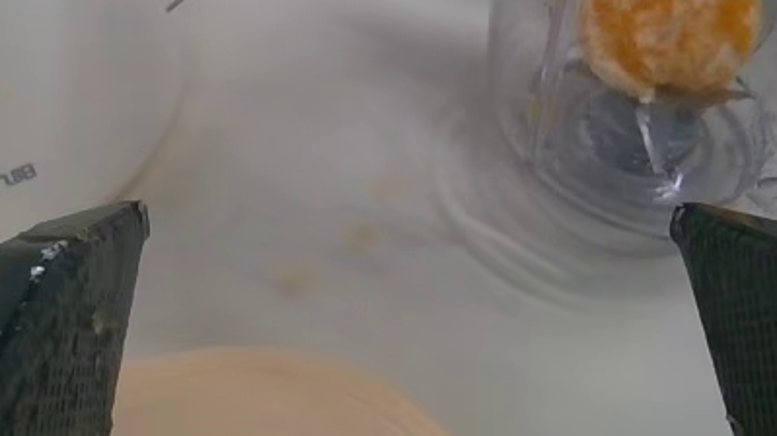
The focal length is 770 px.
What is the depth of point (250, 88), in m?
0.287
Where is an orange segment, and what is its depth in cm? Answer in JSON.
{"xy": [672, 8], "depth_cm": 21.4}
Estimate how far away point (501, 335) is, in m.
0.225
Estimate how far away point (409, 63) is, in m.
0.299
